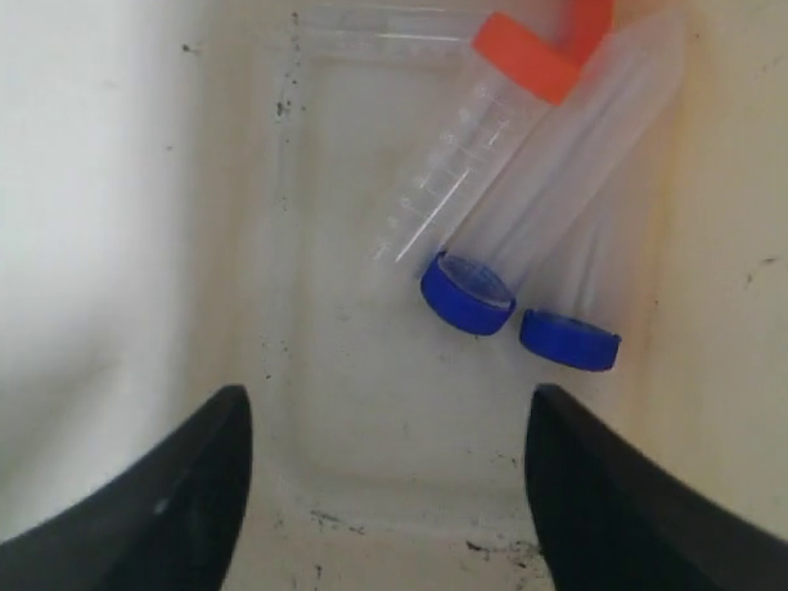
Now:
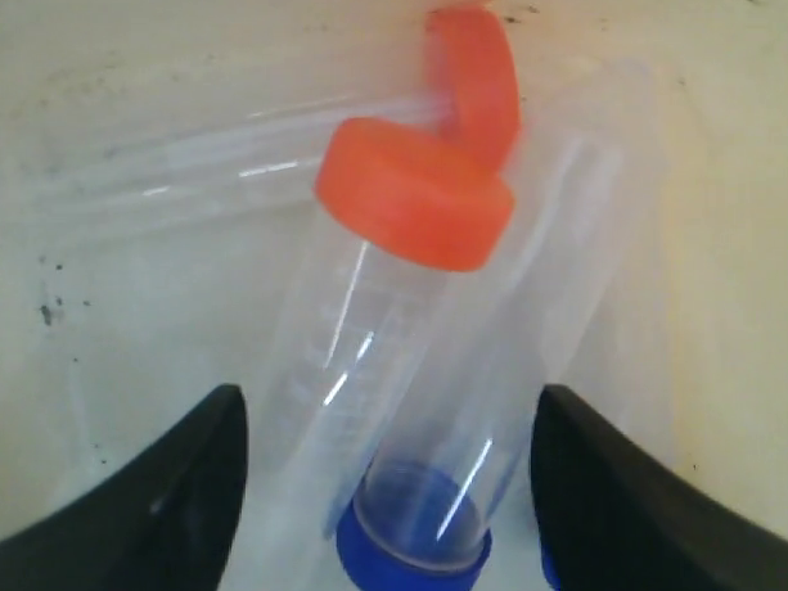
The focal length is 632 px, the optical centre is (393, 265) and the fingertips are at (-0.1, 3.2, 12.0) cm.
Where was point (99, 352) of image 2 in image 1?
[302, 141]
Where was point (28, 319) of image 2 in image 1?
[271, 107]
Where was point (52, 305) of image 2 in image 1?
[284, 104]
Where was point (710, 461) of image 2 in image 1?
[665, 301]
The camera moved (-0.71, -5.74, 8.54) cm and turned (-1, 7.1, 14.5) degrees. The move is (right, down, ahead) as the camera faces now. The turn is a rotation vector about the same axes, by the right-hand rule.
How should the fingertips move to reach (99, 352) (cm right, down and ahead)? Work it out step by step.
In image 1: (302, 141)
Lens distortion: small
Corrected for the turn = (302, 141) rotated by (1, -7.1, -14.5) degrees = (190, 164)
Disparity in y = 164 - 352 = -188 px
Pixels from centre = 164 - 265 = -101 px
Depth = (focal length · move down - pixels from centre · move ahead) / disparity = (632 · (-5.74) - (-101) · 8.54) / (-188) = (-3627.68 - (-862.54)) / (-188) = -2765.14 / (-188) = 14.7 cm
Right of the camera = (x - centre x) · depth / focal length = (99 - 393) · 14.7 / 632 = -6.8 cm
Down from the camera = (y - centre y) · depth / focal length = (352 - 265) · 14.7 / 632 = 2.0 cm
From the fingertips = (right, down, depth) - fingertips = (-6.8, 2.0, 14.7) - (-0.1, 3.2, 12.0) = (-6.7, -1.2, 2.7) cm
Between the fingers? no
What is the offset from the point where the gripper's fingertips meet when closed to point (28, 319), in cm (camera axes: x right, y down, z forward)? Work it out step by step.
In image 1: (271, 107)
Lens distortion: small
Corrected for the turn = (271, 107) rotated by (1, -7.1, -14.5) degrees = (148, 137)
Disparity in y = 137 - 319 = -182 px
Pixels from centre = 137 - 265 = -128 px
Depth = (focal length · move down - pixels from centre · move ahead) / disparity = (632 · (-5.74) - (-128) · 8.54) / (-182) = (-3627.68 - (-1093.12)) / (-182) = -2534.56 / (-182) = 13.9 cm
Right of the camera = (x - centre x) · depth / focal length = (28 - 393) · 13.9 / 632 = -8.0 cm
Down from the camera = (y - centre y) · depth / focal length = (319 - 265) · 13.9 / 632 = 1.2 cm
From the fingertips = (right, down, depth) - fingertips = (-8.0, 1.2, 13.9) - (-0.1, 3.2, 12.0) = (-7.9, -2.0, 1.9) cm
Between the fingers? no
